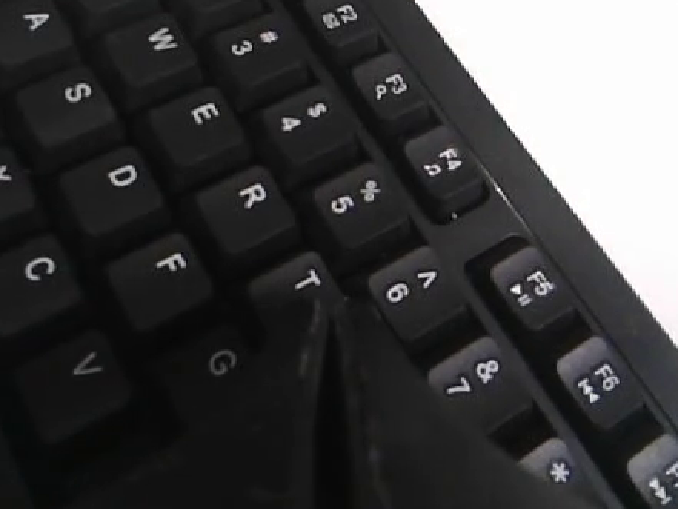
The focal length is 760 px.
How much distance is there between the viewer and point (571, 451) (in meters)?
0.13

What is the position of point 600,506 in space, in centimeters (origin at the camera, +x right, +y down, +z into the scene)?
(4.2, 4.0, 13.0)

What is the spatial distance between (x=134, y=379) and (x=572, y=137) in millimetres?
119

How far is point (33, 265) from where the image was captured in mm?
128

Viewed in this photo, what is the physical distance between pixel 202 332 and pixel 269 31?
6.4 cm

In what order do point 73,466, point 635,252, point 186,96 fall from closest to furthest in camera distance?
point 73,466 < point 186,96 < point 635,252

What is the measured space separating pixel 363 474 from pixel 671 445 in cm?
8.5

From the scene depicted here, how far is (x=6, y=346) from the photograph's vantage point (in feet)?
0.41

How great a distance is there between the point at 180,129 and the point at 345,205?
3.4 cm

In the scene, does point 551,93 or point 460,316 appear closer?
point 460,316

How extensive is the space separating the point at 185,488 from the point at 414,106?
4.01 inches

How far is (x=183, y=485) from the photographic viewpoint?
0.07 m

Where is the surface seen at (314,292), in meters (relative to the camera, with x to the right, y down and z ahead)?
(-0.004, 0.007, 0.135)

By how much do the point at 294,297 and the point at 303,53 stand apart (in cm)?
5.4

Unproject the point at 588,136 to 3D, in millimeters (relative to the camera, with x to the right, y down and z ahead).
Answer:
(61, -29, 187)

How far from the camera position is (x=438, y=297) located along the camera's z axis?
0.453 ft

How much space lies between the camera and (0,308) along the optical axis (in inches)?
4.92

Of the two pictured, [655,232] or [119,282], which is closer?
[119,282]

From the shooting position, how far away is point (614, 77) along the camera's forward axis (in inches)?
7.69

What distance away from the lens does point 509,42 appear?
7.64 inches

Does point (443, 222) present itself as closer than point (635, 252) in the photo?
Yes

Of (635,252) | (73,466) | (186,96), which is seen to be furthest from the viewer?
(635,252)

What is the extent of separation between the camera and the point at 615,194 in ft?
0.60
